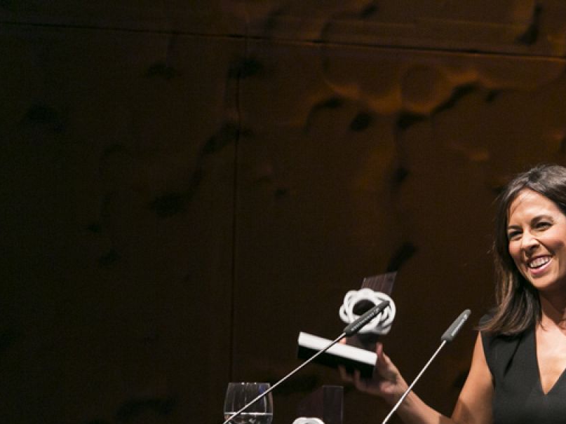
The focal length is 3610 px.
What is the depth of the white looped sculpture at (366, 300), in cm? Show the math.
Edge pixels: (338, 311), (396, 311)
True span ≈ 11.1 cm
Span in pixels = 396 - 338 = 58 px
Distance from the camera = focal length · true span / span in pixels = 3610 · 11.1 / 58 = 690.9 cm
